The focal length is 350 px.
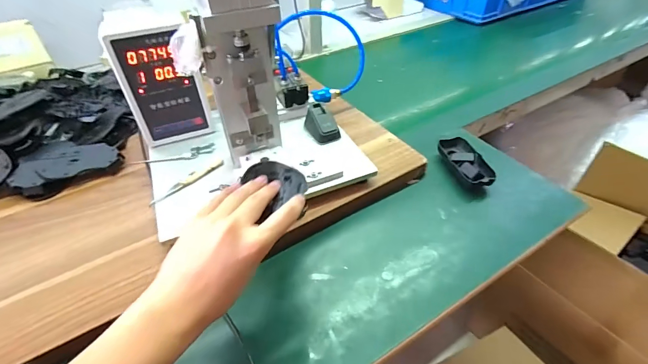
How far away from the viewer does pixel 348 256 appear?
46.0 cm

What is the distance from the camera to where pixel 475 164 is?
0.56m

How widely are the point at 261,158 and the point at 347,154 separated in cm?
13.6

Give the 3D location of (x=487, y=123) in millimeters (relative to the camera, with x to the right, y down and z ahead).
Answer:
(341, -122, 723)

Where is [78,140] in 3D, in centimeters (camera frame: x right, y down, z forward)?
(-43.6, -7.5, 61.7)

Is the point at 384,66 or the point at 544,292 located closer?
the point at 544,292

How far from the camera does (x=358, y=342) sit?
0.38 meters

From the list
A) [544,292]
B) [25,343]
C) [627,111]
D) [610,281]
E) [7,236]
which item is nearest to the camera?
[25,343]

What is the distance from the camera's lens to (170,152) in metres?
0.57

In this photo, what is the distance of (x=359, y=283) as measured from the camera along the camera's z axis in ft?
1.42

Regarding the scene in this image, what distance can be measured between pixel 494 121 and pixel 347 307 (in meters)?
0.53

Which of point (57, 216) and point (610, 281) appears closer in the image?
point (57, 216)

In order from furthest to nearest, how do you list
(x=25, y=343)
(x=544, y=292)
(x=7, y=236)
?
(x=544, y=292), (x=7, y=236), (x=25, y=343)

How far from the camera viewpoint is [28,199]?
1.669 feet

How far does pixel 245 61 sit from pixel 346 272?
0.916 feet

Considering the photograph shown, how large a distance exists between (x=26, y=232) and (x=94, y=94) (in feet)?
1.20

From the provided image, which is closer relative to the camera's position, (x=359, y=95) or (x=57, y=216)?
(x=57, y=216)

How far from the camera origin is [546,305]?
82.7cm

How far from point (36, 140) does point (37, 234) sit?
194 mm

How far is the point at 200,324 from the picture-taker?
0.28m

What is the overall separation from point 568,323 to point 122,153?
0.99 metres

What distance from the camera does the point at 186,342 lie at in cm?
27.7

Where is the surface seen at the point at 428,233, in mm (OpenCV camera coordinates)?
(146, 71, 485)
